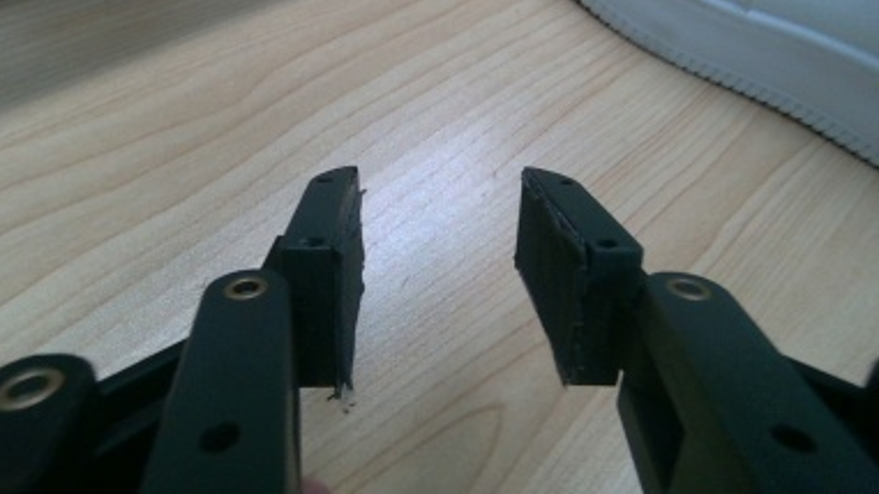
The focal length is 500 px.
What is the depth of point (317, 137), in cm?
16.2
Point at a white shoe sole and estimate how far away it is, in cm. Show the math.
Location: (753, 51)
Endpoints: (704, 76), (738, 8)
Size in the image = sqrt((738 - 704)^2 + (76 - 8)^2) = 76 px
Physical size ≈ 2.8 cm
Distance = focal length * physical size / size in the image = 500 * 2.8 / 76 = 18.4 cm
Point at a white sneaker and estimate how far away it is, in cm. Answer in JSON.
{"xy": [767, 15], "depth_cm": 18.3}
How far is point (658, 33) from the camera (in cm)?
20.5
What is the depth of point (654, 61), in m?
0.211
